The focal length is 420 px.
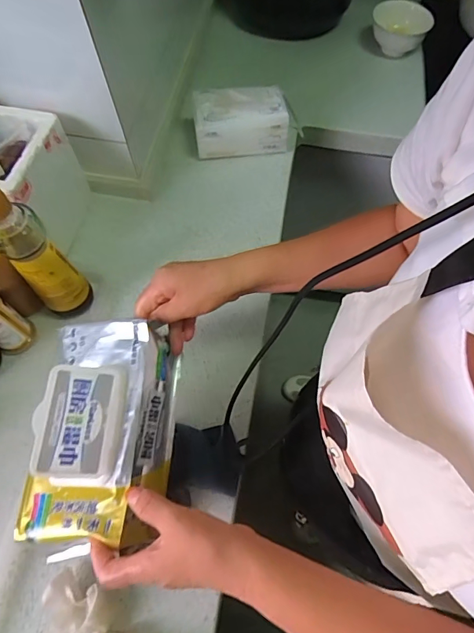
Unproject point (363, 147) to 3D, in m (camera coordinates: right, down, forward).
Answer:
(0.261, -0.347, 0.834)

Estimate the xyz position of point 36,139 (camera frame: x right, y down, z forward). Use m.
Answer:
(-0.264, -0.235, 0.574)

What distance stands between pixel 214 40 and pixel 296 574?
104.3 cm

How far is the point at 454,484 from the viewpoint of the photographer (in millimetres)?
212

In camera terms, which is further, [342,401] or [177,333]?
[177,333]

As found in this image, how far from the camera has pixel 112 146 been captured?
0.655m

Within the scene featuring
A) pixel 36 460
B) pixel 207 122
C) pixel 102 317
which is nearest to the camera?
pixel 36 460

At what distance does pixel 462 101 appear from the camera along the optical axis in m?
0.234

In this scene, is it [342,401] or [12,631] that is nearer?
[342,401]

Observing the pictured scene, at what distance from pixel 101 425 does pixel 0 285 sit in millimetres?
278

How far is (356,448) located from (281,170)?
603 millimetres

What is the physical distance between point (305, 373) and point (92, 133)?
968 mm

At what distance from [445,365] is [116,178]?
621mm

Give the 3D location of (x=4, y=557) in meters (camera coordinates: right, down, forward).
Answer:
(-0.264, 0.276, 0.504)

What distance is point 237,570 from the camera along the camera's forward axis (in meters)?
0.302

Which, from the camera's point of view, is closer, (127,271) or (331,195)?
(127,271)

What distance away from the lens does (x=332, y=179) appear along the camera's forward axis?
99.0cm

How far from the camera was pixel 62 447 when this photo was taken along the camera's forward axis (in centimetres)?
38.3

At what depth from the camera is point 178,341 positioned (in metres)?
0.470

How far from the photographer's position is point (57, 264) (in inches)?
21.21

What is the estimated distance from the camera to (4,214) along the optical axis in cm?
45.9

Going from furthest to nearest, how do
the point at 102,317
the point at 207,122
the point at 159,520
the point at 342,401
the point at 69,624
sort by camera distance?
the point at 207,122 > the point at 102,317 > the point at 69,624 > the point at 159,520 > the point at 342,401

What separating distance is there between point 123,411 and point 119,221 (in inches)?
16.22
